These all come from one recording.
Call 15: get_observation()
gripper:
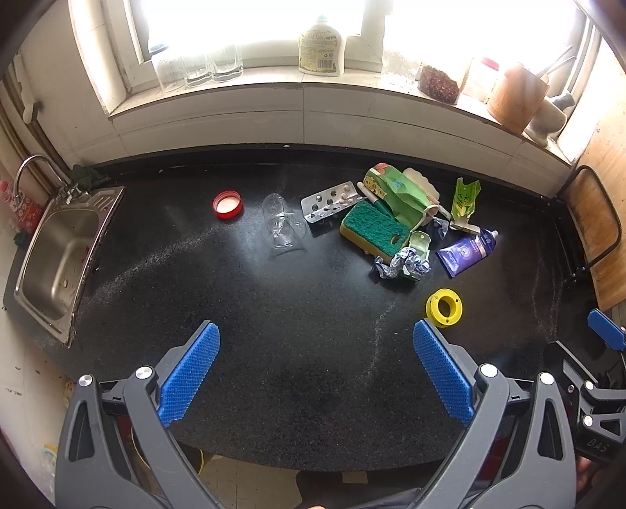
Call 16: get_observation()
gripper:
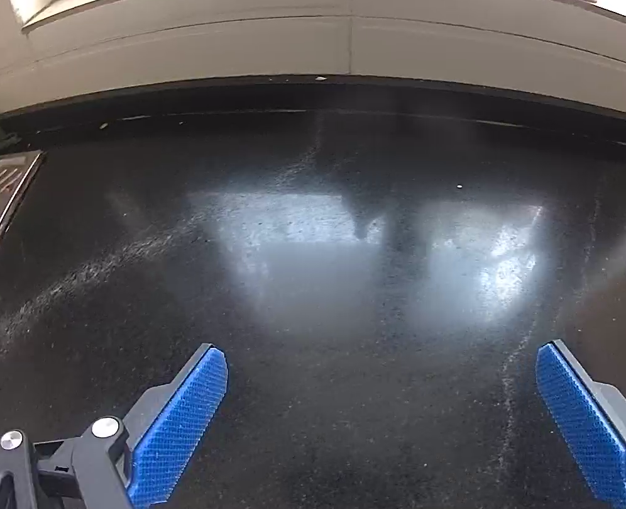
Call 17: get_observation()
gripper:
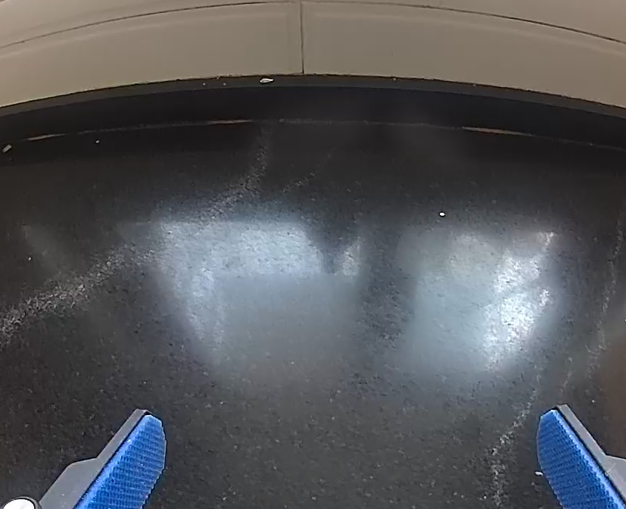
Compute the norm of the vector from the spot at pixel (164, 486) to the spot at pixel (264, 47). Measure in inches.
13.7

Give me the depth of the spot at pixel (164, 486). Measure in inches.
9.4

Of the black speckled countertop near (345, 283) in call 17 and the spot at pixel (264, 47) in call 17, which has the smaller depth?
black speckled countertop near (345, 283) in call 17

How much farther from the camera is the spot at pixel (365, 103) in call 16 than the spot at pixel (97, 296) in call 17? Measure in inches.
3.8

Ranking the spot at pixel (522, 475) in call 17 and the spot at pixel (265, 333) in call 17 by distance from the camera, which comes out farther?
spot at pixel (265, 333) in call 17

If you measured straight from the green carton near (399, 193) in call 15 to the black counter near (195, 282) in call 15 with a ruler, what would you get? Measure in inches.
13.7

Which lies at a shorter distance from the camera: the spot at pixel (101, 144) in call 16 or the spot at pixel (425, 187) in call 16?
spot at pixel (425, 187) in call 16

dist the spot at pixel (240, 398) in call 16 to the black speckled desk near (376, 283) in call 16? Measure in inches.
5.5

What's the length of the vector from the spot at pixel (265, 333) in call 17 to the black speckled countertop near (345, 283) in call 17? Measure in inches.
2.5

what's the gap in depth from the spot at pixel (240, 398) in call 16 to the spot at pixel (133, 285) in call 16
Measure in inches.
2.3

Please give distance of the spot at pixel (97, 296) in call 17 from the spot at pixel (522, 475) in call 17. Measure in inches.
12.3

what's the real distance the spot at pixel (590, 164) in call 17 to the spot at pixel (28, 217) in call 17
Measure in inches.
21.0

